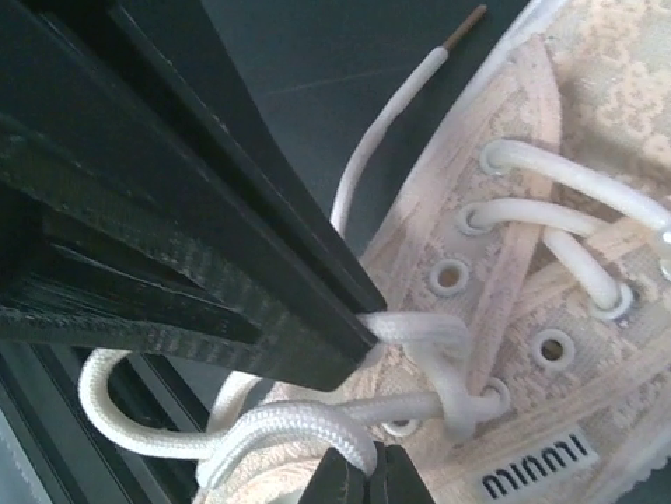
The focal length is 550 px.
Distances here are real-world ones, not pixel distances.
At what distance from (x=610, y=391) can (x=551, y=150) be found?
0.172ft

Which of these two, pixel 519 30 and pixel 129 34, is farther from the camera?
pixel 519 30

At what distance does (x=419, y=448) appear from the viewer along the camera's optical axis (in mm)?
112

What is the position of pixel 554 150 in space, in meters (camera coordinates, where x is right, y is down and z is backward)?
(0.048, -0.022, -0.120)

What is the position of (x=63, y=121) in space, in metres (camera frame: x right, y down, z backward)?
(-0.031, -0.015, -0.065)

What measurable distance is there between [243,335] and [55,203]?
36 millimetres

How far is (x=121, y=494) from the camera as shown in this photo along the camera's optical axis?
0.761ft

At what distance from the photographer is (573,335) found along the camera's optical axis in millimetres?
110

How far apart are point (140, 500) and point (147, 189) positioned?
20.2cm

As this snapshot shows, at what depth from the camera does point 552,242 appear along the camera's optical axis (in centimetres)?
11.5

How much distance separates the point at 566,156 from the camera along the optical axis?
0.443 feet

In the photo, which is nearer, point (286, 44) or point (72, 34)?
point (72, 34)

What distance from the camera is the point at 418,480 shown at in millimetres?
74

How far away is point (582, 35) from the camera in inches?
4.90

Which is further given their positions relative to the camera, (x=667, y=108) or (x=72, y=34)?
(x=667, y=108)

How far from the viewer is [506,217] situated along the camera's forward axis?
0.388ft

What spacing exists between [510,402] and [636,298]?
0.033 metres

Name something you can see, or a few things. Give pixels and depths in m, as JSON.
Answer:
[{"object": "sneaker", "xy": [636, 154], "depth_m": 0.126}]
